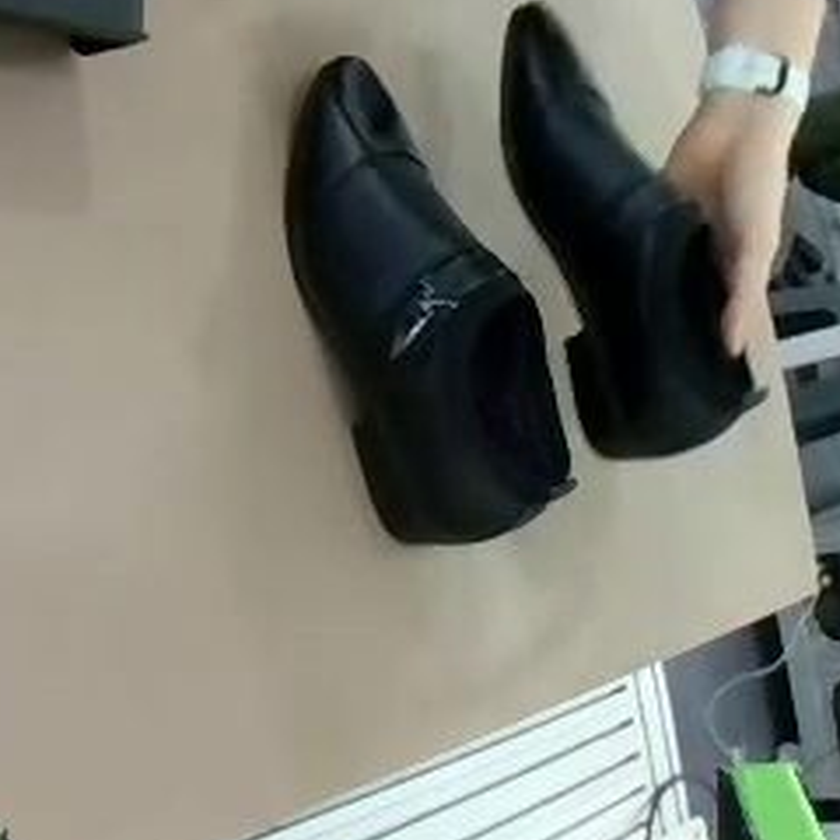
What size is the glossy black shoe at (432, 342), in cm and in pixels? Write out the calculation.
Real size ≈ 26.9 cm
Edge pixels: (335, 60), (498, 534)
Size in pixels = sqrt((498 - 335)^2 + (534 - 60)^2) = 501 px
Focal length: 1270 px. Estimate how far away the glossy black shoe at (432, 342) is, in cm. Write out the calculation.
Distance = focal length * real size / size in pixels = 1270 * 26.9 / 501 = 68.2 cm
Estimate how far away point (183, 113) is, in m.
0.62
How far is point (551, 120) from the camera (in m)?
0.71
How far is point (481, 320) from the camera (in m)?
0.62
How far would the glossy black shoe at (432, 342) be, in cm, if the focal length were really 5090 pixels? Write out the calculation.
Distance = focal length * real size / size in pixels = 5090 * 26.9 / 501 = 273.3 cm
